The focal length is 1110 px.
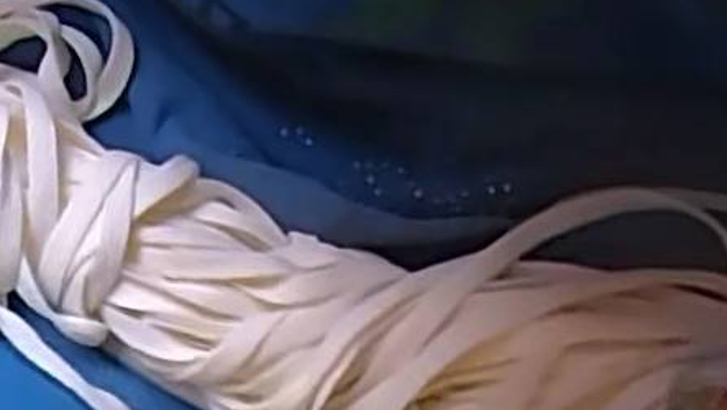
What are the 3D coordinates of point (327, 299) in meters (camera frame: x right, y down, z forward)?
(-0.011, 0.027, 0.324)

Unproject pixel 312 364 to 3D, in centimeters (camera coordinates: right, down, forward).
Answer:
(-1.5, 4.6, 32.0)

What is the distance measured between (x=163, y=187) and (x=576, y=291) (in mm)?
122

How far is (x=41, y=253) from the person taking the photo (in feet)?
1.018

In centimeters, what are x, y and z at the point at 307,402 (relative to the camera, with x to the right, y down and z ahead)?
(-1.6, 5.6, 31.9)

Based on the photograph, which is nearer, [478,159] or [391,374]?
[391,374]

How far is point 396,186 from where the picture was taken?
362 mm

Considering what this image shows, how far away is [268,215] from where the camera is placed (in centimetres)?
34.7

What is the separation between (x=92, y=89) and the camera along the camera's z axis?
0.352 m

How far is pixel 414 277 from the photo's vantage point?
1.088 feet

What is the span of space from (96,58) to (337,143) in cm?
8.4

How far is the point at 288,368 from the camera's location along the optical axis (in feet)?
1.054

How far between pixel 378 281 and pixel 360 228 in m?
0.026

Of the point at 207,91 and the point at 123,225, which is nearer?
the point at 123,225

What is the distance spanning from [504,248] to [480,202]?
2.4 centimetres

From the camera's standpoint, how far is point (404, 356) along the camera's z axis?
0.325 metres

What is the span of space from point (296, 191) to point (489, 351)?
7.7cm

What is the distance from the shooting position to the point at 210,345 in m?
0.320

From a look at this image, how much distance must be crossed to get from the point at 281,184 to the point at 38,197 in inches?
3.12

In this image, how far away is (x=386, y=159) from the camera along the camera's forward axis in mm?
365

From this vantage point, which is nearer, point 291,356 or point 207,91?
point 291,356
